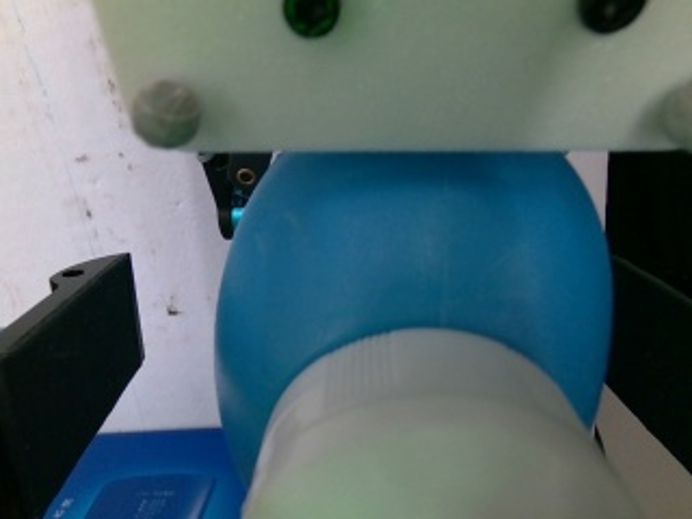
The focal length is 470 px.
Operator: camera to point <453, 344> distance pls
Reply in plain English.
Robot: In this image, the depth of point <453, 344> is roughly 6.4 centimetres.
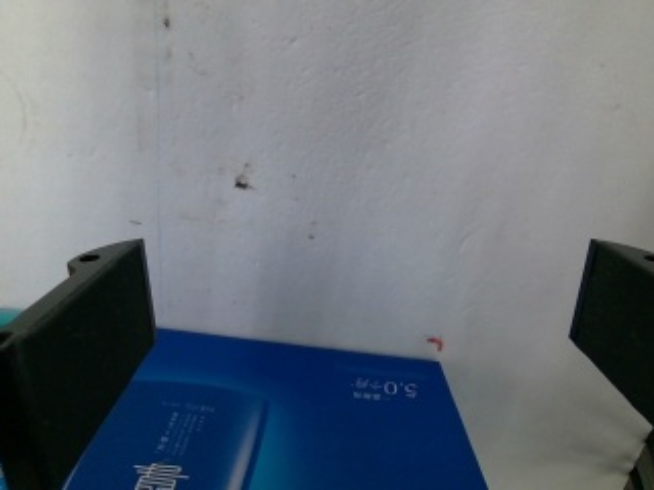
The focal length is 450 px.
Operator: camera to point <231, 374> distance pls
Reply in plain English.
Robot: In this image, the depth of point <231, 374> is roughly 21.3 centimetres.
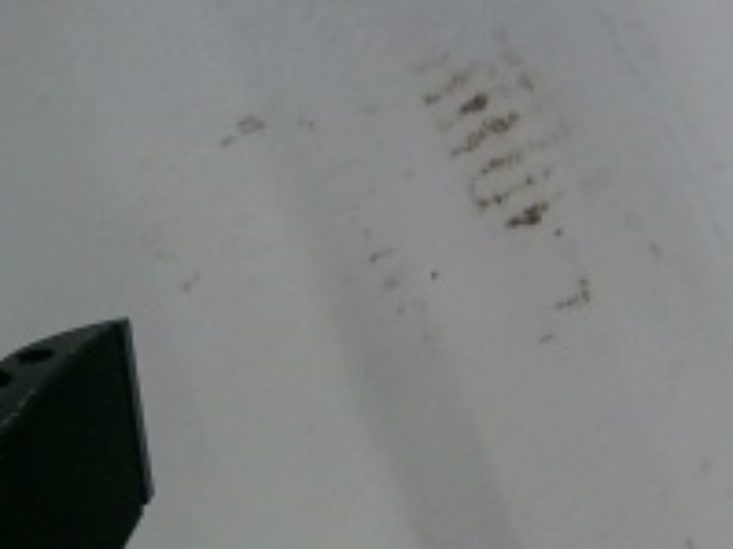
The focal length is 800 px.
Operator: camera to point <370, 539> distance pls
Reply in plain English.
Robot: In this image, the depth of point <370, 539> is roughly 26.1 centimetres.
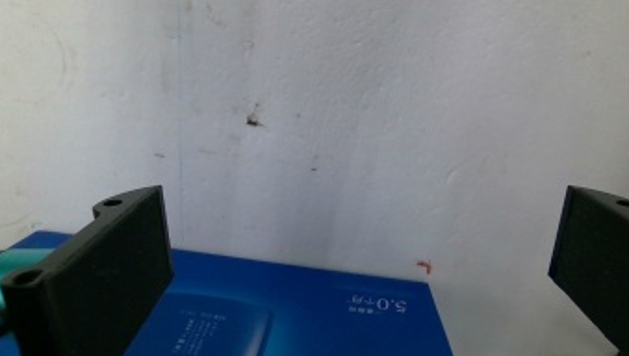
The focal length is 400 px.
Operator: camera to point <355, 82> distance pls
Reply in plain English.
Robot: In this image, the depth of point <355, 82> is roughly 21.4 centimetres.
